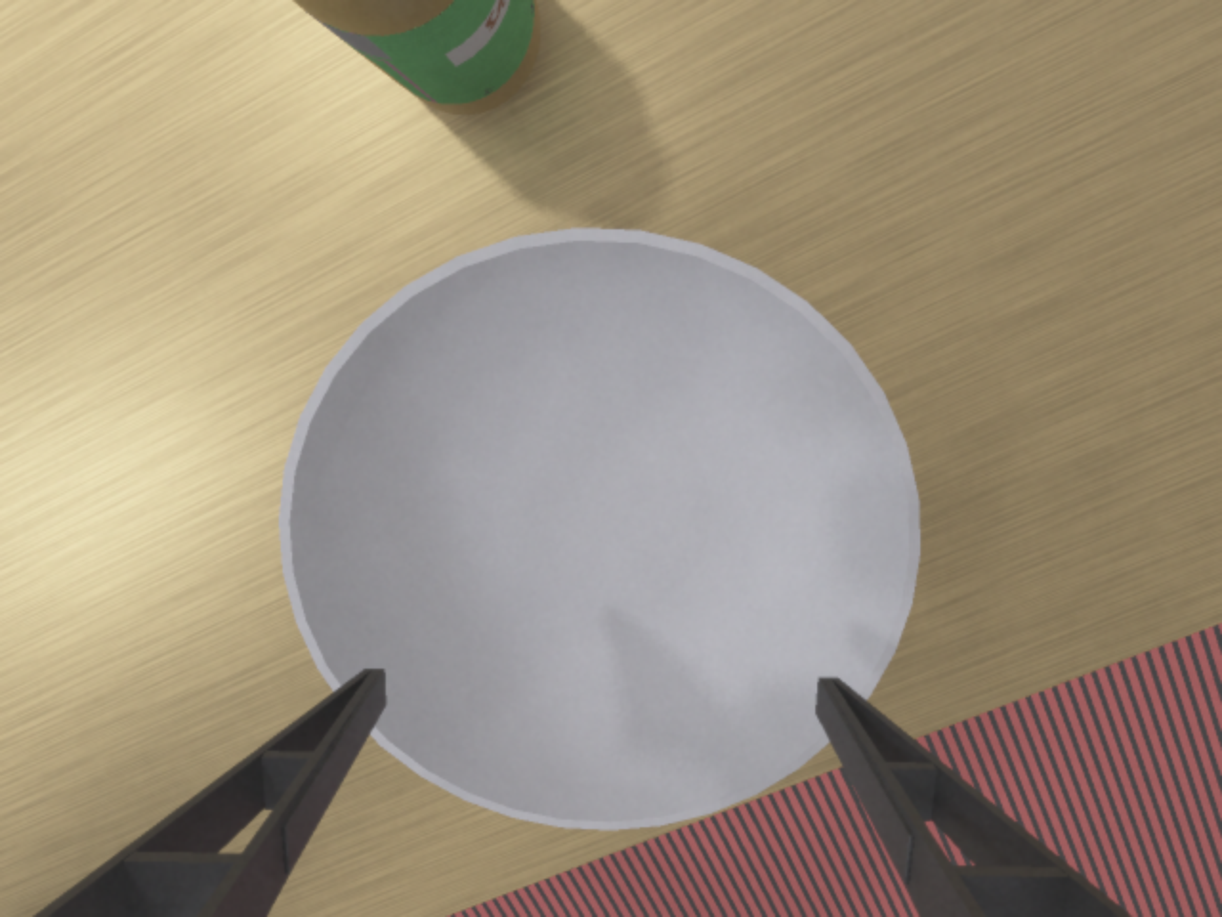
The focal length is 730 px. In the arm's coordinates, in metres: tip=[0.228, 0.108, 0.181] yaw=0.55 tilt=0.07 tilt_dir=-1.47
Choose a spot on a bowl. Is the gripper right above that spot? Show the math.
Bowl: at (600, 526)
Spot straight below the gripper: (615, 501)
Offset right in the picture ≈ -0.005 m
Offset up in the picture ≈ -0.009 m
Picture right, in the arm's axes = (cos(yaw), sin(yaw)) = (cos(0.55), sin(0.55)) = (0.853, 0.523)
Picture up, in the arm's axes = (-sin(yaw), cos(yaw)) = (-0.523, 0.853)
Move = offset right × picture right + offset up × picture up = -0.005 × (0.853, 0.523) + (-0.009) × (-0.523, 0.853) = (0.000, -0.010) m
New position = tip + move = (0.228, 0.108) + (0.000, -0.010) = (0.228, 0.098) m
Length of the move = √(0.000² + (-0.010)²) = 0.010 m
Lined up (within 0.02 m)? 0.010 < 0.02, so yes
